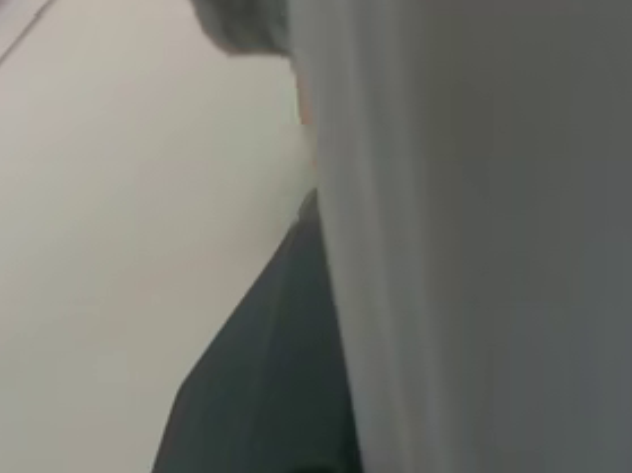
what depth is pixel (26, 3) at
[inches]
18

Measure how far pixel (26, 3) and pixel (334, 442) are from each other. [inches]
17

In this picture, how far from the camera is pixel (229, 342) in inches?
3

